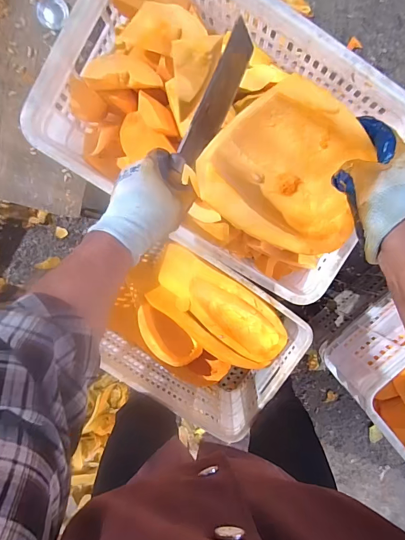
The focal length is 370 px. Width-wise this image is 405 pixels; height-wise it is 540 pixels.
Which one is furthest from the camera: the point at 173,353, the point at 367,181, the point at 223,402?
the point at 223,402

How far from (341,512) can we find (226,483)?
0.296 feet

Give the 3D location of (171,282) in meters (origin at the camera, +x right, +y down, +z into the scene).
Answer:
(-0.077, 0.038, 0.986)

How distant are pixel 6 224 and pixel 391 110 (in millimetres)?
1082

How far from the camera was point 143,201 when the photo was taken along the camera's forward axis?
15.69 inches

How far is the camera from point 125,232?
0.377 meters

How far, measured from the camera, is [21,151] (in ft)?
2.837

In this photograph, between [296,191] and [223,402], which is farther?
[223,402]

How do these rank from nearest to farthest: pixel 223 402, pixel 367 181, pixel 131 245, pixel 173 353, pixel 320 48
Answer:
1. pixel 367 181
2. pixel 131 245
3. pixel 320 48
4. pixel 173 353
5. pixel 223 402

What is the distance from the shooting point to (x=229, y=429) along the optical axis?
0.926 meters

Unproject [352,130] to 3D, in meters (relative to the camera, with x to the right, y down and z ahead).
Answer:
(0.149, -0.135, 0.357)

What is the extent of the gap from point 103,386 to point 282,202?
984 millimetres

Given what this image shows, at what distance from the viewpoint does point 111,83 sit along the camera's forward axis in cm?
60.5

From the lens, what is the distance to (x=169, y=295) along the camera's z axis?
998 mm

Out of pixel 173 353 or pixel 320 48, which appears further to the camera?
pixel 173 353

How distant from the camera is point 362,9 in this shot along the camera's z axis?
1.088m

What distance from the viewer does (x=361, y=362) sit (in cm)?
72.8

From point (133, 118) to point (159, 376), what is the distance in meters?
0.666

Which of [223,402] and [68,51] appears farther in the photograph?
[223,402]

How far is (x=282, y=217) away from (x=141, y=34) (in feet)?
1.212

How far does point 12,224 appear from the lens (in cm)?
118.2

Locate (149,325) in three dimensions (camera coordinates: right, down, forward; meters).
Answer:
(-0.137, 0.154, 0.991)

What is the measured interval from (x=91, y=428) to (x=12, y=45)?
101.7 cm
